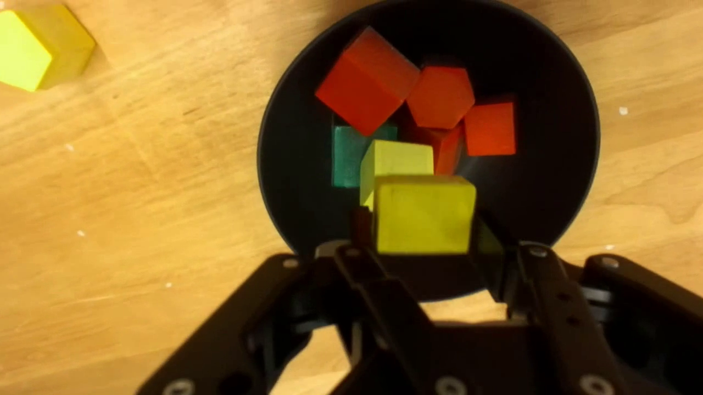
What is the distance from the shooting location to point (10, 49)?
20.5 centimetres

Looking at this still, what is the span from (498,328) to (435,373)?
0.103ft

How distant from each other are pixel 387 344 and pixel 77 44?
0.248 m

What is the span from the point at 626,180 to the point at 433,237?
7.76 inches

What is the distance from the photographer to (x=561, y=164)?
22.6 centimetres

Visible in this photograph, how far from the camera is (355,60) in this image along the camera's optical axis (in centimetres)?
19.3

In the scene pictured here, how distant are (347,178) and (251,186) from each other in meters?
0.083

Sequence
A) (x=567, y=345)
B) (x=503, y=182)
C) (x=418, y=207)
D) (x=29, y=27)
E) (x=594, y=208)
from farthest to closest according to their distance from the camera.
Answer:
(x=594, y=208)
(x=503, y=182)
(x=29, y=27)
(x=418, y=207)
(x=567, y=345)

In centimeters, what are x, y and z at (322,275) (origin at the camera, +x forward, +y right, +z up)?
(12.0, -0.9, -2.3)

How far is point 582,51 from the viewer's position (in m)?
0.235

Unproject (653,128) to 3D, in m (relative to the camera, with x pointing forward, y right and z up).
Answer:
(0.256, 0.190, 0.045)

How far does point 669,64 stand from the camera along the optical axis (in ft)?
0.776

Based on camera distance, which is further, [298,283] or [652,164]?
[652,164]

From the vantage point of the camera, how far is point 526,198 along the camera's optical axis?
0.791 ft

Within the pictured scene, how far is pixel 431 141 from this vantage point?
22.6cm

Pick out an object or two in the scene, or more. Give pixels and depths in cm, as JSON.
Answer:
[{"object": "green block", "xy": [346, 156], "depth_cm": 23.6}, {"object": "bowl", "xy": [554, 136], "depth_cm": 22.7}, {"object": "pale yellow block", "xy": [404, 157], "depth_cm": 20.7}]

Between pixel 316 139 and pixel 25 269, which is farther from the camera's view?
pixel 25 269

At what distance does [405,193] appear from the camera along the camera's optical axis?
15.2cm
